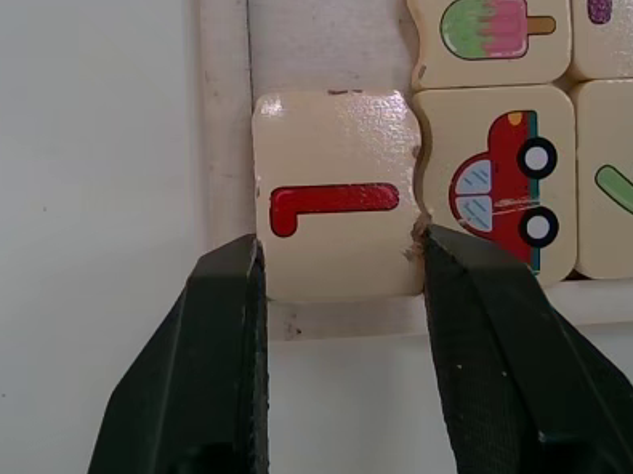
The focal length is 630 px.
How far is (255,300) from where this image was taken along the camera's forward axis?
3.18 inches

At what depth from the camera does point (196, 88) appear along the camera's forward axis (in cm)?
11.0

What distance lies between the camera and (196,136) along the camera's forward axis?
0.364ft

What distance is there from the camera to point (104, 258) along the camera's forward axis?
0.370 ft

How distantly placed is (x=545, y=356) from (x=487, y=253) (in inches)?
0.80

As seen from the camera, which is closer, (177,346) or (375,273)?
(177,346)

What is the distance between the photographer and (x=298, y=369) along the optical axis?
118mm

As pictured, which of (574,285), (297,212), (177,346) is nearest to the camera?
(177,346)

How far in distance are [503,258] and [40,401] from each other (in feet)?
0.28

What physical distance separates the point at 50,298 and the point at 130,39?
49mm

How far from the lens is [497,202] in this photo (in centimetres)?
11.2

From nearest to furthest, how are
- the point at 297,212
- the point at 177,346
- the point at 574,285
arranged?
1. the point at 177,346
2. the point at 297,212
3. the point at 574,285

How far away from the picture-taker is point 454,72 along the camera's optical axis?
0.11 meters

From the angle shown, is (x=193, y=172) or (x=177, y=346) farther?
(x=193, y=172)

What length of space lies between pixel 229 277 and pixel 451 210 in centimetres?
4.8

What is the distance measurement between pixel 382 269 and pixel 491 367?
30 millimetres

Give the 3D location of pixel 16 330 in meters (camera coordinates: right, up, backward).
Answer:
(-0.054, -0.017, -0.113)

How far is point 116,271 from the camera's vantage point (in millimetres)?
113

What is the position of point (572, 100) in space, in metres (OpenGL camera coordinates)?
(0.045, 0.024, -0.111)

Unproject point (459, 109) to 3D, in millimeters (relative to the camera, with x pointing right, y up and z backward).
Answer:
(25, 22, -109)

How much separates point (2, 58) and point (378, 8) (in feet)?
0.22

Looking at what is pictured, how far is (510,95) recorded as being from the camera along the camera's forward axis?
0.360 feet
